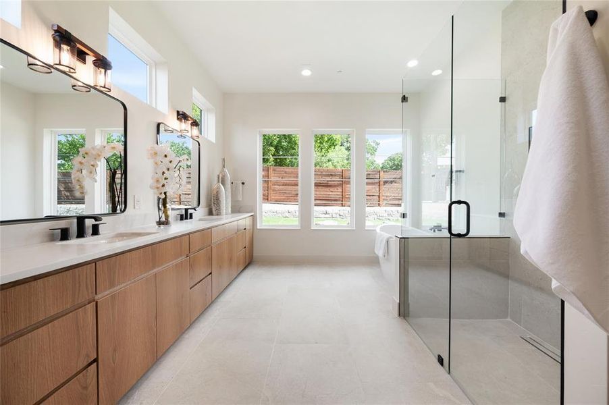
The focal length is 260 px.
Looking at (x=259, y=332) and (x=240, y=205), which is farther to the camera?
(x=240, y=205)

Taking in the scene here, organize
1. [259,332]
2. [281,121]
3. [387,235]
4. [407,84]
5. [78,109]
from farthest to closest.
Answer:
[281,121], [387,235], [407,84], [259,332], [78,109]

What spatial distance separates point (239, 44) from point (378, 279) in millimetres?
3593

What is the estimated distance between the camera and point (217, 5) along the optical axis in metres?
2.53

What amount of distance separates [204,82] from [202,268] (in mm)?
2797

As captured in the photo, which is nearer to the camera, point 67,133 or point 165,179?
point 67,133

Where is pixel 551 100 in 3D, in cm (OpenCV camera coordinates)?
(80, -33, 84)

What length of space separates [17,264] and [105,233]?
3.42 ft

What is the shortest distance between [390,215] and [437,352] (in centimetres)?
296

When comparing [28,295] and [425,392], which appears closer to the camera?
[28,295]

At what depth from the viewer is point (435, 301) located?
2.05 meters

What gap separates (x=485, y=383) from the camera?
151 cm

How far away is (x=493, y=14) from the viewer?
1808 mm

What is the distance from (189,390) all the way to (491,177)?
2459 mm

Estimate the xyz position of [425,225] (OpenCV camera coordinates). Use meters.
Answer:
(1.07, 0.20, 2.29)

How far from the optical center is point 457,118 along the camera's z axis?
6.23ft

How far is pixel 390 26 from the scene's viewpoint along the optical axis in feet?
9.29

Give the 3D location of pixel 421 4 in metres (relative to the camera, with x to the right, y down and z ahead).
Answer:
(1.13, -1.92, 2.51)

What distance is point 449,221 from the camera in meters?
1.85

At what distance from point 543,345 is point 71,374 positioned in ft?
6.97

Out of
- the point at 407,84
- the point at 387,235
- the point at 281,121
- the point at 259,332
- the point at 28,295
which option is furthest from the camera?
the point at 281,121

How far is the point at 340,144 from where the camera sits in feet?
15.6

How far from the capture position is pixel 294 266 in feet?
14.1
